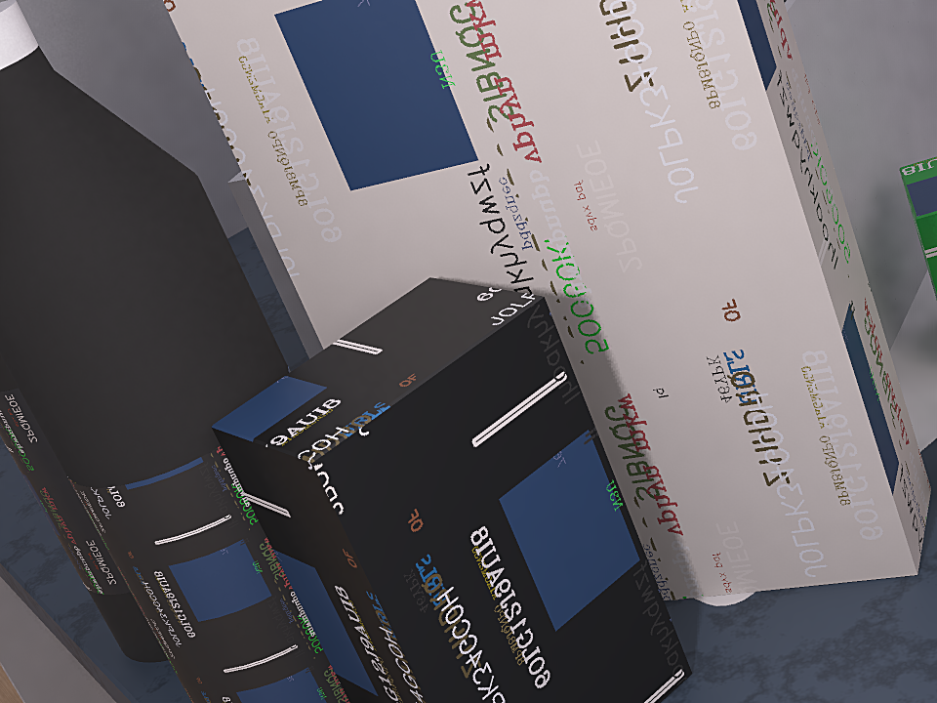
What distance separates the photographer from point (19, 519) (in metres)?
0.981

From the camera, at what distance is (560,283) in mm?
613

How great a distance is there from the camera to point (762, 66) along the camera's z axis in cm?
55.1

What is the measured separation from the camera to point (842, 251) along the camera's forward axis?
1.993 ft

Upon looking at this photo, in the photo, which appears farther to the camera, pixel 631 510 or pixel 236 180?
pixel 236 180

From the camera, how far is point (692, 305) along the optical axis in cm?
60.0

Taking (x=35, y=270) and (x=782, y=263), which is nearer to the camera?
(x=35, y=270)

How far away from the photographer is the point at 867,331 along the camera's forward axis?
621mm

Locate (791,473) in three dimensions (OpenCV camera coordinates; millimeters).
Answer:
(119, 45, 624)

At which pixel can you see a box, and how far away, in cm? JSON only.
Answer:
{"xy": [455, 512], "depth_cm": 55.2}

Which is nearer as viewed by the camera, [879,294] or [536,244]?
[536,244]

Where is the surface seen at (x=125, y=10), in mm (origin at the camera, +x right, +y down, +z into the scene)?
(-250, -249, 1231)

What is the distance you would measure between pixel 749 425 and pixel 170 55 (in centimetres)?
75.5

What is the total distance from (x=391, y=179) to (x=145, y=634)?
27.7 centimetres

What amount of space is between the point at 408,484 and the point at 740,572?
175mm

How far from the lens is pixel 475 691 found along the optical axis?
0.567 m

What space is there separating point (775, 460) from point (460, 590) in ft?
0.455

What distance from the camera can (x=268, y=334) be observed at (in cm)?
60.1
